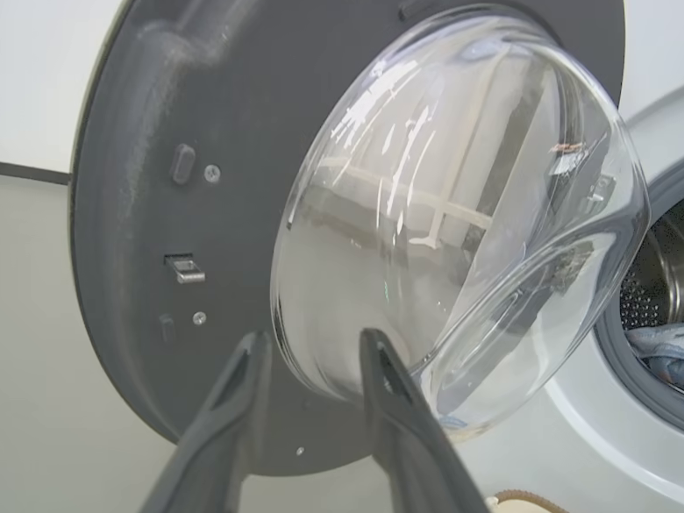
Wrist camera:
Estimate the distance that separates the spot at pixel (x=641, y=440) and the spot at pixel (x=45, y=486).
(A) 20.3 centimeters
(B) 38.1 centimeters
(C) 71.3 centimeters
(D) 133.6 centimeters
(C)
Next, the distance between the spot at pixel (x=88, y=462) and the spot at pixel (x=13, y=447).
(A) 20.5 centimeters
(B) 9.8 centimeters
(B)
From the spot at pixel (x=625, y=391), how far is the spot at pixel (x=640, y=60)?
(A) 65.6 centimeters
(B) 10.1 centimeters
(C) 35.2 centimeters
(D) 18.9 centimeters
(C)
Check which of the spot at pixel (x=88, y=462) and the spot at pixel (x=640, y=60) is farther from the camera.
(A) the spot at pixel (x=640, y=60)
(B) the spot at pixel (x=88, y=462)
(B)
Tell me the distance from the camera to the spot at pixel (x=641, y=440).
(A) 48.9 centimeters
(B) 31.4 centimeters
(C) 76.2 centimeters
(A)
